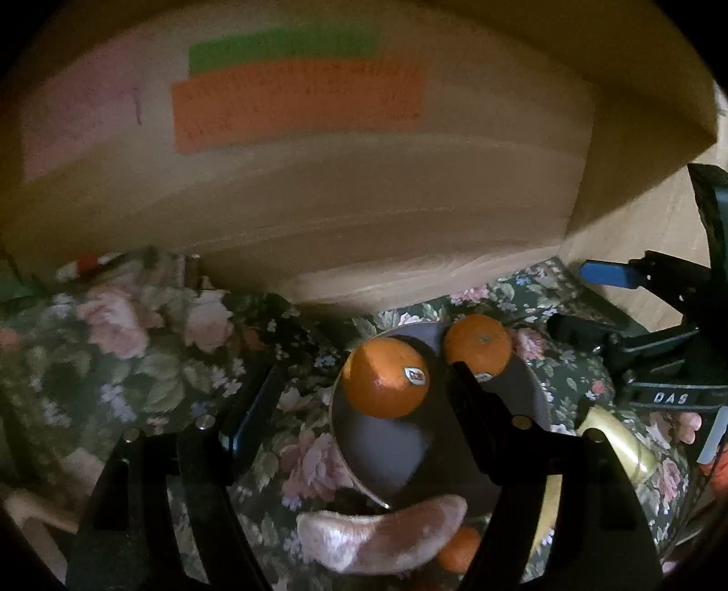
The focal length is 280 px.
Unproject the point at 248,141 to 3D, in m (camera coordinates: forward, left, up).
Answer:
(0.178, 0.088, 0.116)

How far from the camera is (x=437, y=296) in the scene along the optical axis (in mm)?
346

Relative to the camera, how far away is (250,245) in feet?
0.77

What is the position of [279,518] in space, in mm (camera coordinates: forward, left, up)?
(148, 61, -164)

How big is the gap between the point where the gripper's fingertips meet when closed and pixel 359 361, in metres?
0.07

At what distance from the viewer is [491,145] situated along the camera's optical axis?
0.25 metres

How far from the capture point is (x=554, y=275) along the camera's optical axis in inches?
14.51

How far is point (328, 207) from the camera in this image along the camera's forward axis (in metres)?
0.24

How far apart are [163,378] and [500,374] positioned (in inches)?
11.00

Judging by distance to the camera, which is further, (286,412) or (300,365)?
(300,365)

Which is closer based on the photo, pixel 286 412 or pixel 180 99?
pixel 180 99

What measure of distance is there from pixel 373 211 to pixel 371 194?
0.057ft

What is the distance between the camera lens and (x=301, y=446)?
192mm

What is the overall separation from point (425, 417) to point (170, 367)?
0.20 metres

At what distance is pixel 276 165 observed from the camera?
19.9 centimetres

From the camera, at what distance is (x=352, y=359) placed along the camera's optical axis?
20.4 cm

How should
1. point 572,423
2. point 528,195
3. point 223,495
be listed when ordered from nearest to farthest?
point 223,495 → point 572,423 → point 528,195

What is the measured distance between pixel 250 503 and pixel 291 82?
0.31 meters

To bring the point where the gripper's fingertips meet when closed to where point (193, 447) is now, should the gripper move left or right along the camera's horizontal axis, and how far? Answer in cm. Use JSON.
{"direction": "left", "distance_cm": 4.5}

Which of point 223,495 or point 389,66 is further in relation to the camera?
point 389,66

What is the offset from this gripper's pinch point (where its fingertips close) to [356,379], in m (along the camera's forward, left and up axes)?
(0.063, 0.005, -0.027)

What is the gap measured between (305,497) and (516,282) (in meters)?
0.37

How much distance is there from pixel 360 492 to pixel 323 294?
19.6 centimetres

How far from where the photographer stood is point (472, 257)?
1.118 ft

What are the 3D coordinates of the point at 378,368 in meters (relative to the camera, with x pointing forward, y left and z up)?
(0.191, -0.011, -0.053)

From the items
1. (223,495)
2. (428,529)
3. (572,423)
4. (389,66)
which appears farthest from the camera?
(572,423)

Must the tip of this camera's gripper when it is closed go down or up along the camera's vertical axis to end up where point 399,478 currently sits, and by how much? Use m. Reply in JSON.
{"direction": "down", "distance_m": 0.101}
